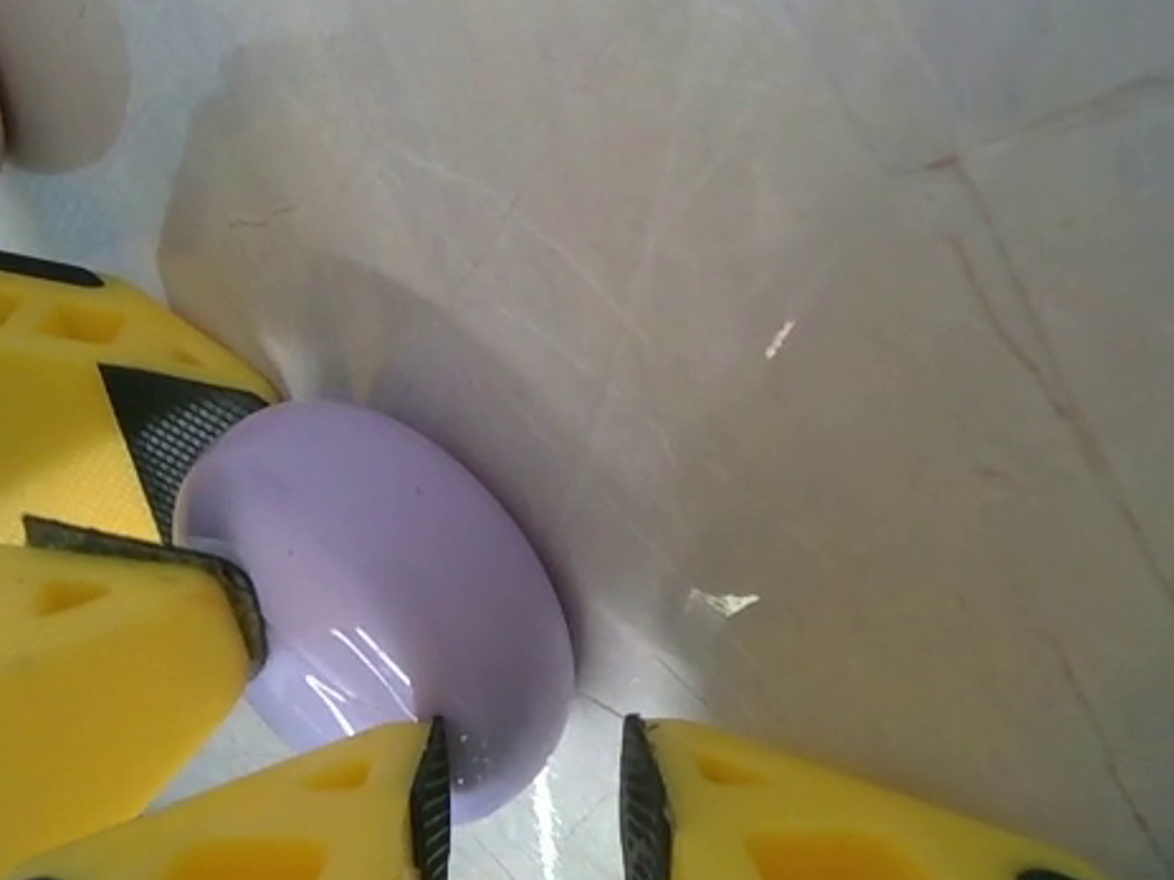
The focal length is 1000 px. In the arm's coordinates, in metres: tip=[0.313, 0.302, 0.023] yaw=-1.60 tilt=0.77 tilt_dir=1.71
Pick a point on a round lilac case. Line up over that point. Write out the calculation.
Round lilac case: at (411, 605)
Where the gripper would land: (552, 754)
Offset right in the image ≈ -0.012 m
Offset up in the image ≈ 0.015 m
Image right, in the arm's axes = (cos(yaw), sin(yaw)) = (cos(-1.60), sin(-1.60)) = (-0.029, -1.000)
Image up, in the arm's axes = (-sin(yaw), cos(yaw)) = (1.000, -0.029)
Move = offset right · image right + offset up · image up = -0.012 · (-0.029, -1.000) + 0.015 · (1.000, -0.029) = (0.015, 0.012) m
New position = tip + move = (0.313, 0.302) + (0.015, 0.012) = (0.328, 0.314) m
Length of the move = √(0.015² + 0.012²) = 0.019 m
Lined up already (within 0.02 m)? 0.019 < 0.02, so yes
